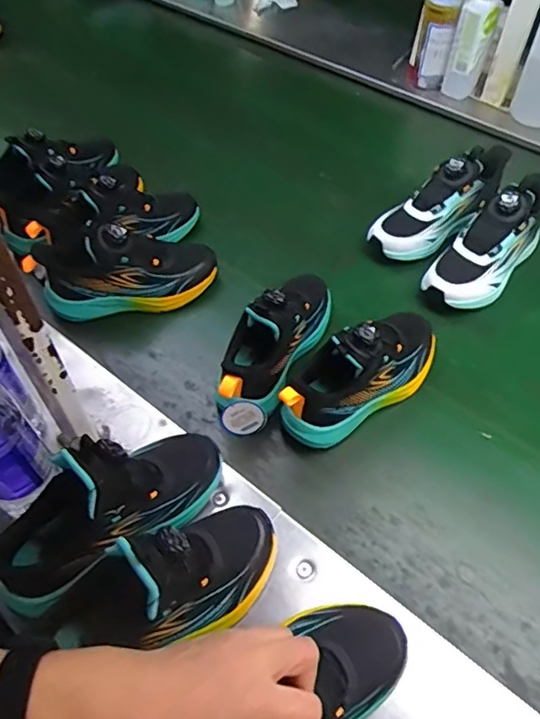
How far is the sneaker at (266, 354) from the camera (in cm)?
64.6
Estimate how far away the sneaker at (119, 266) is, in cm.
72.8
